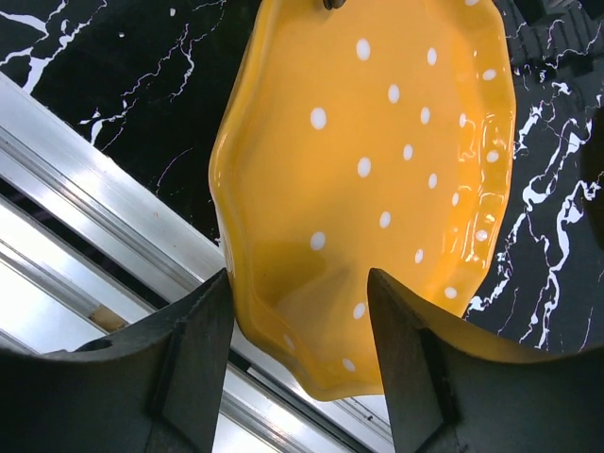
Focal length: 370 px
Looking at this photo, what's the depth of point <410, 129>? 6.8 in
In terms of distance to the camera, which is greater: point <458, 249> or point <13, 146>? point <458, 249>
depth check: point <426, 232> beyond point <550, 294>? no
How far back from the lens is point <109, 298>? 6.6 in
